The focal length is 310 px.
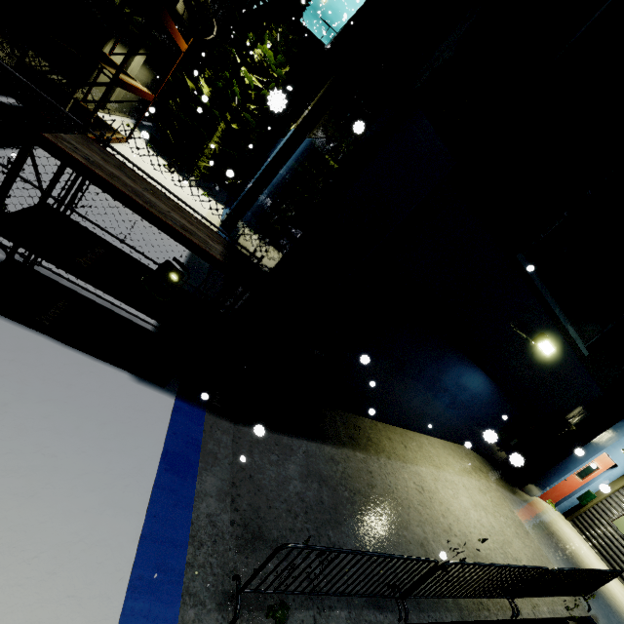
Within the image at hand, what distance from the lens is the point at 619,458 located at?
9.98m

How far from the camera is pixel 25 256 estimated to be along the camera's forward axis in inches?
174

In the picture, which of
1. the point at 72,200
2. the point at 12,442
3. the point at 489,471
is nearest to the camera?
the point at 12,442

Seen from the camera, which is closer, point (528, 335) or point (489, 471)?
point (528, 335)

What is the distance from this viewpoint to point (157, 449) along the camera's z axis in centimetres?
375

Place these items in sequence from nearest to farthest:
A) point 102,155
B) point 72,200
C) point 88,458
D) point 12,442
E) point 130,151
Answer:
1. point 12,442
2. point 88,458
3. point 102,155
4. point 72,200
5. point 130,151

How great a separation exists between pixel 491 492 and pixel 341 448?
4167 millimetres

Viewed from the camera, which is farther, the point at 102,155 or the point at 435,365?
the point at 435,365

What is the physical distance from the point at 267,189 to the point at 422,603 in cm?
1245

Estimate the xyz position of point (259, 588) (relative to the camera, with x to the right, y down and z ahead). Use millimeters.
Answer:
(-552, 2926, 3303)

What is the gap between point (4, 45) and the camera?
723 cm

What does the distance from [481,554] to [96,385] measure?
261 inches

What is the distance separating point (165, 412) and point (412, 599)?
4.08m

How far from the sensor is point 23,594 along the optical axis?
2217mm

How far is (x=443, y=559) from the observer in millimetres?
4691

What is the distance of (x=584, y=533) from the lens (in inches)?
420

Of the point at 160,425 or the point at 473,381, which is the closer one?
the point at 160,425

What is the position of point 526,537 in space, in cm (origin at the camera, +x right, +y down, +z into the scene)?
(440, 464, 642)

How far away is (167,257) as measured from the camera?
779 cm

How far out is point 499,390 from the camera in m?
7.59

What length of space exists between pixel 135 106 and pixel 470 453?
2296 cm

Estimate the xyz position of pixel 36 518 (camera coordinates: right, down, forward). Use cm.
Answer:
(-226, 169, 255)

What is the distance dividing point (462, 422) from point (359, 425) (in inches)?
121
